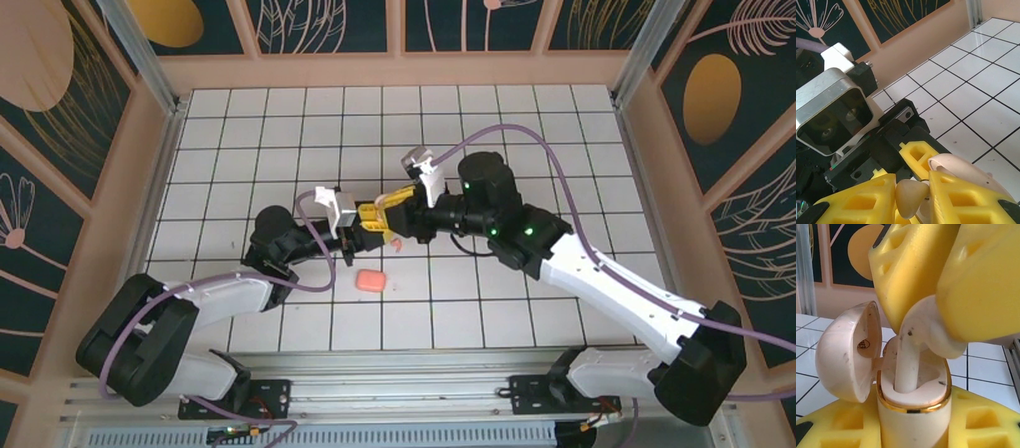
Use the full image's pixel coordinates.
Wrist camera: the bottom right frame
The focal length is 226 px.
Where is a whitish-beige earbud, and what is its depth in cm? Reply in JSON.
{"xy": [914, 349], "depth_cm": 6.1}
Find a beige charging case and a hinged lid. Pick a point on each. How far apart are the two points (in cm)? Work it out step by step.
Beige charging case: pixel (910, 420), depth ≈ 6.2 cm
Hinged lid: pixel (846, 355), depth ≈ 6.7 cm
Difference across the image ≈ 2.6 cm
Depth difference = 6.7 − 6.2 = 0.5 cm
Total distance = √(difference across the image² + depth difference²) = √(2.6² + 0.5²) = 2.6 cm
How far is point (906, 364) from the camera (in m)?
0.065
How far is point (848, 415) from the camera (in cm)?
7.5
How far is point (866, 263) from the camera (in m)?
0.746
